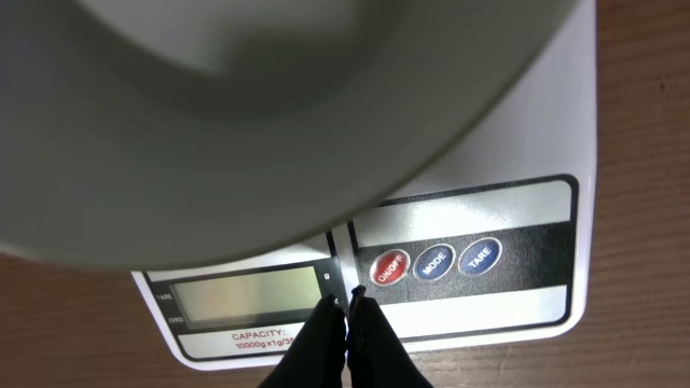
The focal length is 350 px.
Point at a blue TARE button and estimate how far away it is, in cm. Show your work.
Location: (480, 257)
Endpoints: (463, 273), (497, 239)
Size in pixels = √((497 − 463)² + (273 − 239)²) = 48 px
Real size ≈ 1.5 cm
Depth = focal length × real size / size in pixels = 350 × 1.5 / 48 = 10.9 cm
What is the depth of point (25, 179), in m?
0.052
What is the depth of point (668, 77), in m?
0.109
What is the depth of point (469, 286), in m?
0.116
